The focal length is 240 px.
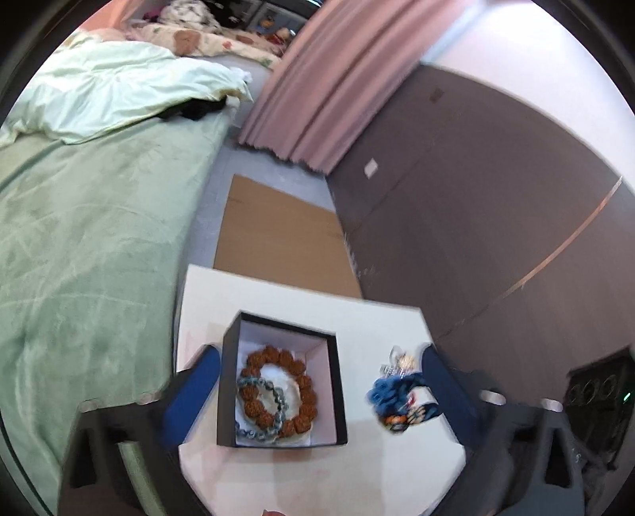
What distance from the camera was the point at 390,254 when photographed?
105.6cm

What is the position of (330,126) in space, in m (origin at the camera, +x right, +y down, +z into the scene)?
(0.066, -0.965, 1.364)

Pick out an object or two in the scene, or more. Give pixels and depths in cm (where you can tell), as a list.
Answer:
- grey-blue bead bracelet (254,383)
- white table (377,318): 39.9 cm
- pink curtain (337,79): 108.8 cm
- black box (228,377): 17.8 cm
- green bed (79,258)
- brown bead bracelet (304,383)

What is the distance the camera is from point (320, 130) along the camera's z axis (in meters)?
1.365

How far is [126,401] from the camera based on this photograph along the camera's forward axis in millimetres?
139

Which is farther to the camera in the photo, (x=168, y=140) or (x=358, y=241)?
(x=358, y=241)

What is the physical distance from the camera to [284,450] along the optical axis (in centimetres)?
19.5

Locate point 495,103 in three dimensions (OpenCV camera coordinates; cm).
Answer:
(76.0, -74.3, 64.1)

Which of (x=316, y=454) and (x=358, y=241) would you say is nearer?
(x=316, y=454)

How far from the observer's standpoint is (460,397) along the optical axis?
0.226 feet

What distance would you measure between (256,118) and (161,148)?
1.132 metres

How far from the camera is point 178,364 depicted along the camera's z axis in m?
0.190

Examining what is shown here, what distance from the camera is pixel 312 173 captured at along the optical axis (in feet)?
5.593

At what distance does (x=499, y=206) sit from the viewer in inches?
25.60

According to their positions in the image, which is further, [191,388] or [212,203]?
[212,203]

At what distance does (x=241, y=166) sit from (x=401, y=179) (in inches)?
34.83

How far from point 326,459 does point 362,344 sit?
175 millimetres

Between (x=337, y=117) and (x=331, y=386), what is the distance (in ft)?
5.156
